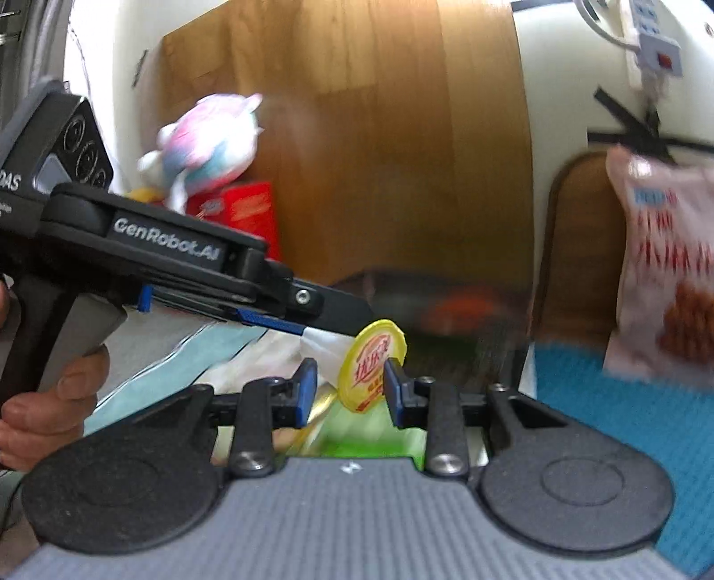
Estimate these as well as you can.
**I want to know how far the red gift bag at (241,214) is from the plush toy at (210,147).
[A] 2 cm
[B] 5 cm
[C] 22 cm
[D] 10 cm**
[D] 10 cm

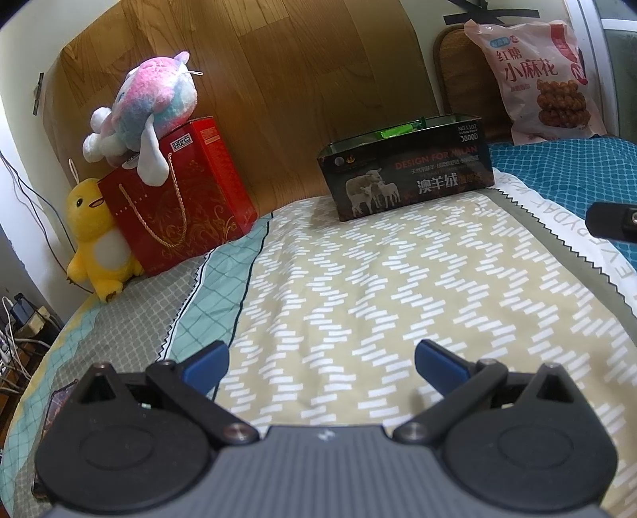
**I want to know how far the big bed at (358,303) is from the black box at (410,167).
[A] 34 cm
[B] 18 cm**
[B] 18 cm

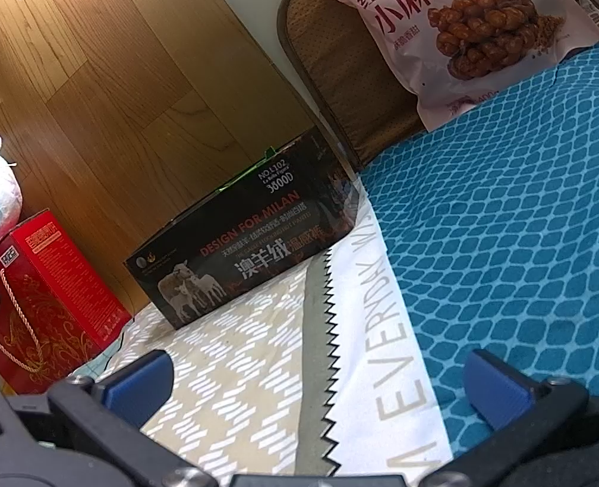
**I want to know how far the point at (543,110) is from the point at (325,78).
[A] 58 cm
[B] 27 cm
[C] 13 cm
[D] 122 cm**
[B] 27 cm

